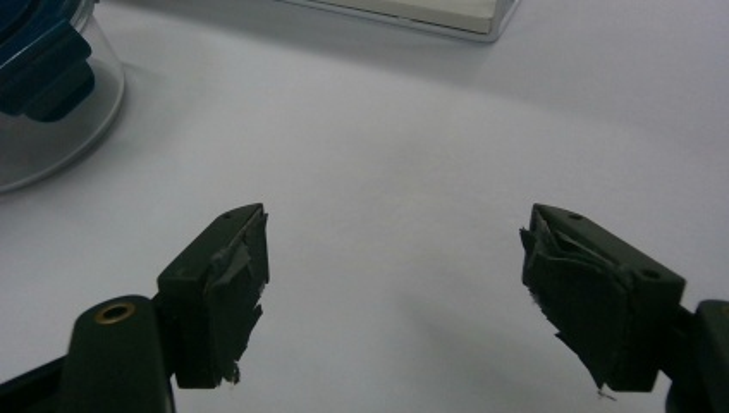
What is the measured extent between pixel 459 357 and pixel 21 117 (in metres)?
0.275

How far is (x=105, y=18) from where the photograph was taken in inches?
11.86

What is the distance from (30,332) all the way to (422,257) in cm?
17.4

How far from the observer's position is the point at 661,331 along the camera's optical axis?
0.213 ft

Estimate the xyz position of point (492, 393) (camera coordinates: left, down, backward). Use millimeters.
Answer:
(-45, 66, -131)

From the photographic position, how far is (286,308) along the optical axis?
0.156 meters

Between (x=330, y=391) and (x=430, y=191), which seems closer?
(x=330, y=391)

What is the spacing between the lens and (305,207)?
182mm

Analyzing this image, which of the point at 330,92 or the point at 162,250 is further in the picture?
the point at 330,92

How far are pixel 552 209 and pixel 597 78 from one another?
0.157 metres

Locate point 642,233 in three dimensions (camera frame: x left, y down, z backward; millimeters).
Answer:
(-117, 11, -156)

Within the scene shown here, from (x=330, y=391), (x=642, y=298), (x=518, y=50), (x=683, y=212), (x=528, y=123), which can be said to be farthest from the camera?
(x=518, y=50)

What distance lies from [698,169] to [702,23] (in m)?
0.113

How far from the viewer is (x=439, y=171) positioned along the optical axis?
0.184 m

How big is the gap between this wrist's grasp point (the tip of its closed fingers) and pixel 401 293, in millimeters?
51

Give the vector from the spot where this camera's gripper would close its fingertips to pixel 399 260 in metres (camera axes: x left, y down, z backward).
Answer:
(-0.007, 0.017, -0.049)

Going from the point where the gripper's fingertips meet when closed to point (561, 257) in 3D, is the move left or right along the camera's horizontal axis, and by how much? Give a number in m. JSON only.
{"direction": "right", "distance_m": 0.034}

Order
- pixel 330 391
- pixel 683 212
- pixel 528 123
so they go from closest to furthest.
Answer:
1. pixel 330 391
2. pixel 683 212
3. pixel 528 123

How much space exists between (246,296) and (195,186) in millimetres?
133

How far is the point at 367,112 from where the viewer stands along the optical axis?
21.0 cm

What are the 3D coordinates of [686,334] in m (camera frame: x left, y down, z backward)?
(-0.055, 0.022, -0.063)

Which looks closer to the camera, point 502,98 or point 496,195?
point 496,195

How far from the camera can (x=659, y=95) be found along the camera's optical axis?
0.635 feet

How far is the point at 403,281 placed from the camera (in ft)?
0.513

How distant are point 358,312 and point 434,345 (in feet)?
0.105

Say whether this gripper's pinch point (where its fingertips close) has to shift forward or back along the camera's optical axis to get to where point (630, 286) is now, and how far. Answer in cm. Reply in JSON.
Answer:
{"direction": "back", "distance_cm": 4.7}

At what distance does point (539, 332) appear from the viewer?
140 mm
